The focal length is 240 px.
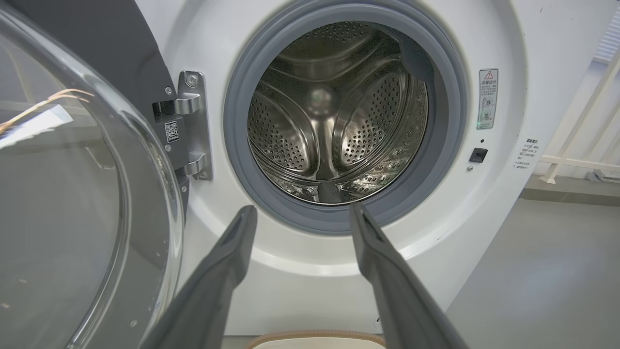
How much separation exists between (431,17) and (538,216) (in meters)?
1.276

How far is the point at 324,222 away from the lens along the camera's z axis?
38.3 centimetres

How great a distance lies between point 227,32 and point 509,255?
1.066 m

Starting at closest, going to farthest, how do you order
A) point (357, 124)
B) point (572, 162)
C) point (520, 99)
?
point (520, 99), point (357, 124), point (572, 162)

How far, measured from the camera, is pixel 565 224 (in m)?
1.022

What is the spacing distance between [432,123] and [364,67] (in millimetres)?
265

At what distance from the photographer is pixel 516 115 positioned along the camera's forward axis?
0.304 m

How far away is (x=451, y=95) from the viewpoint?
0.962 feet

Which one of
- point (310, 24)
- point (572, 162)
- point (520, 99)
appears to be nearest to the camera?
point (310, 24)

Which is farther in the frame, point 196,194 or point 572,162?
point 572,162

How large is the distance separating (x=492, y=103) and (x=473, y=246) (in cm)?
24.4

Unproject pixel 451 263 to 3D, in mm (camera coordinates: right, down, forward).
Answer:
(253, 168, 421)

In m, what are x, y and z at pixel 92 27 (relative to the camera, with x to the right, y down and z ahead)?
(-0.131, -0.086, 0.141)

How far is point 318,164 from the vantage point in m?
0.670

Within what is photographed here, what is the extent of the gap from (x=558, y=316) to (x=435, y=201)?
644 millimetres

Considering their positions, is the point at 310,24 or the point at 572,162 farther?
the point at 572,162

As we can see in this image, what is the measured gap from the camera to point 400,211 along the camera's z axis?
378 mm

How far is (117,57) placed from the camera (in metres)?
0.161

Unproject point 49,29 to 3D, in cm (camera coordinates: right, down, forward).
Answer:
(-13.5, -7.3, 11.8)

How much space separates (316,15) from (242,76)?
0.323 feet

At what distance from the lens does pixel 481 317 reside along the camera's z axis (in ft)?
1.958

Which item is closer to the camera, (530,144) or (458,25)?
(458,25)

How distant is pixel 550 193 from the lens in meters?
1.165
